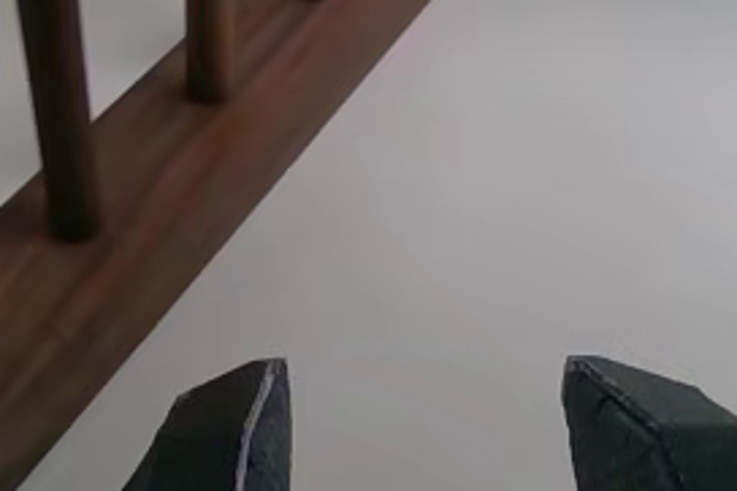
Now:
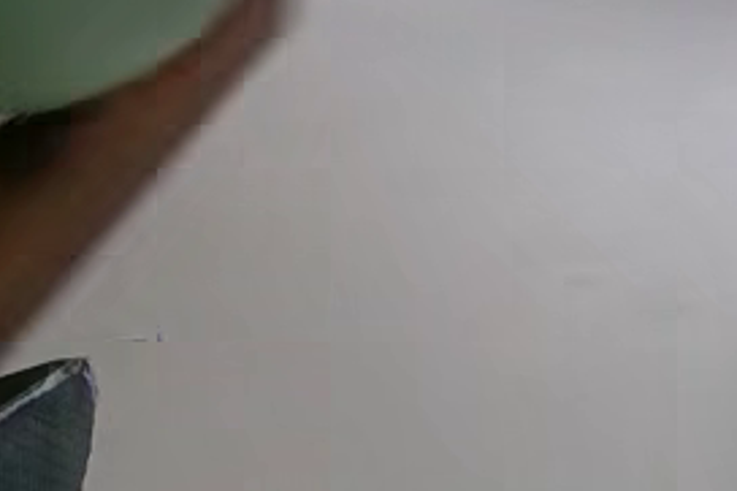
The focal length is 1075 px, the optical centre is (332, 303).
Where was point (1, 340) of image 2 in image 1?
[237, 213]
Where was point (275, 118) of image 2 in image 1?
[491, 7]
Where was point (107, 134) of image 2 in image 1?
[340, 8]
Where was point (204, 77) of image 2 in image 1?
out of view
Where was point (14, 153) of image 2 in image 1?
[255, 20]
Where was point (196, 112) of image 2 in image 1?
out of view
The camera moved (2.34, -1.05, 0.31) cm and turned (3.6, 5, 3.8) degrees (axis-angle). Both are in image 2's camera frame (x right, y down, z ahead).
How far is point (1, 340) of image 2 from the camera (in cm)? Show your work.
In image 1: (237, 213)
Lens distortion: small
With the camera's turn undone = (237, 213) rotated by (-3.6, -5, -3.8) degrees = (138, 290)
Disparity in x = 138 − 1 = 137 px
Pixels from centre = 138 − 332 = -194 px
Depth = (focal length × move right − pixels from centre × move ahead) ÷ disparity = (1075 × 2.34 − (-194) × 0.31) ÷ 137 = (2515.5 − (-60.14)) ÷ 137 = 2575.64 ÷ 137 = 18.8 cm
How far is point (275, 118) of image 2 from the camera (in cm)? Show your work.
In image 1: (491, 7)
Lens distortion: small
With the camera's turn undone = (491, 7) rotated by (-3.6, -5, -3.8) degrees = (377, 74)
Disparity in x = 377 − 275 = 102 px
Pixels from centre = 377 − 332 = 45 px
Depth = (focal length × move right − pixels from centre × move ahead) ÷ disparity = (1075 × 2.34 − 45 × 0.31) ÷ 102 = (2515.5 − 13.95) ÷ 102 = 2501.55 ÷ 102 = 24.5 cm
